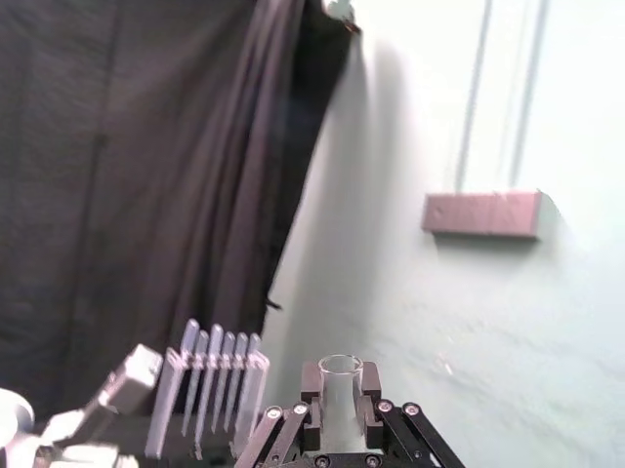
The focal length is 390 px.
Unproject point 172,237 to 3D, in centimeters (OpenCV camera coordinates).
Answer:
(-42.6, -0.1, 115.6)

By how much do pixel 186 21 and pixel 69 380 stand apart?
1133mm

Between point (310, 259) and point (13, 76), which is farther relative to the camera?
point (310, 259)

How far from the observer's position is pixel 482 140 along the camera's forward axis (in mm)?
874

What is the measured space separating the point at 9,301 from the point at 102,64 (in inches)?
28.23

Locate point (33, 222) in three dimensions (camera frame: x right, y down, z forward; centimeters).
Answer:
(-78.0, -4.2, 106.0)

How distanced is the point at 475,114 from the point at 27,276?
1.253 meters

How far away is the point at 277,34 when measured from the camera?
106.5 cm

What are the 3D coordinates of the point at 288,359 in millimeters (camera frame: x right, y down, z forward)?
(-92, 444, 1401)

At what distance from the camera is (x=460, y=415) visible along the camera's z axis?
799 millimetres

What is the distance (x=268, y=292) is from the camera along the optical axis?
1.304 m

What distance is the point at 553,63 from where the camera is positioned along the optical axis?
0.768 meters

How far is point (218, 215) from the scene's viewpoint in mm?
1068

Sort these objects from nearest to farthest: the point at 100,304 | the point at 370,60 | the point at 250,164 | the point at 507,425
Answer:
the point at 507,425
the point at 250,164
the point at 100,304
the point at 370,60

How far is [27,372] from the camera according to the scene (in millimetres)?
1066

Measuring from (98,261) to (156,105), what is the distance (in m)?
0.499

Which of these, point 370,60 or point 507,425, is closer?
point 507,425

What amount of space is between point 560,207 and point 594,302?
7.14 inches

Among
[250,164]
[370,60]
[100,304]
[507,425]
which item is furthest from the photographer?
[370,60]

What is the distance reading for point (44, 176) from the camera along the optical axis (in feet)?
3.492

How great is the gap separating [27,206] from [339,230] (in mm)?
907

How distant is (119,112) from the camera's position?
44.30 inches

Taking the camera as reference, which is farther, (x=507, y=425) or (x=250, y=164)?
(x=250, y=164)
